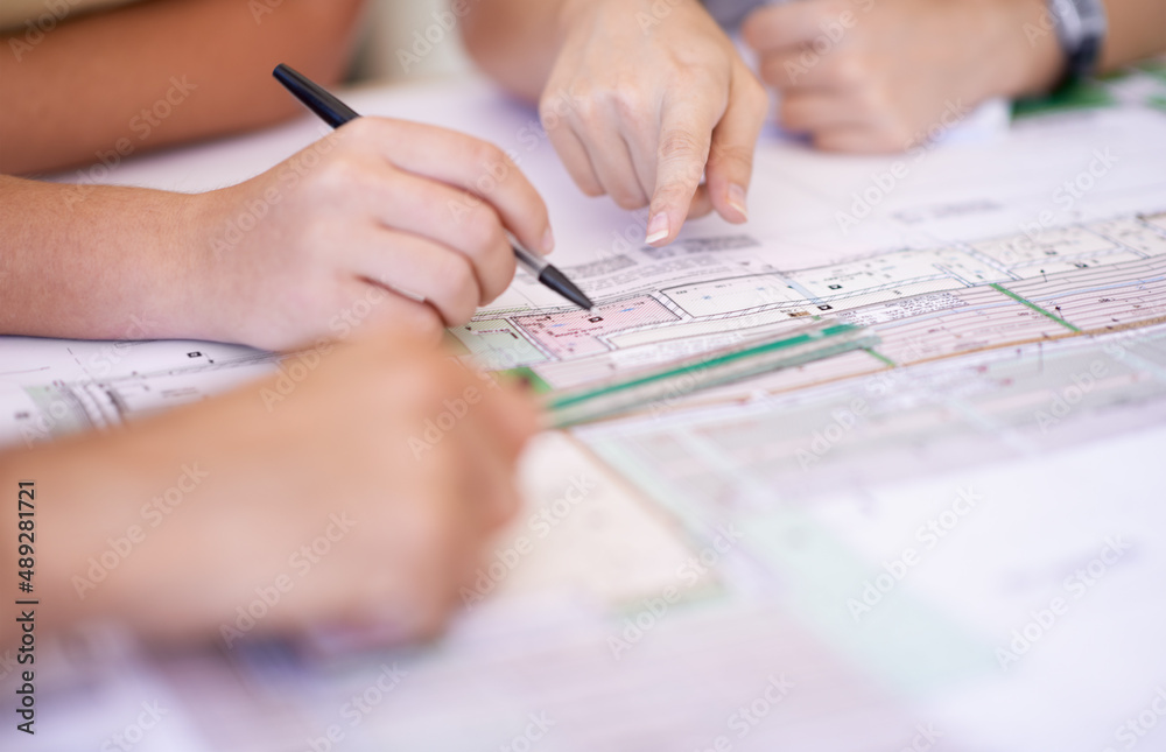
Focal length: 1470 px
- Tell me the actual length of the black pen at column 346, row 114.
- about 0.135 m
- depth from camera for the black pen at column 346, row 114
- about 0.499 m
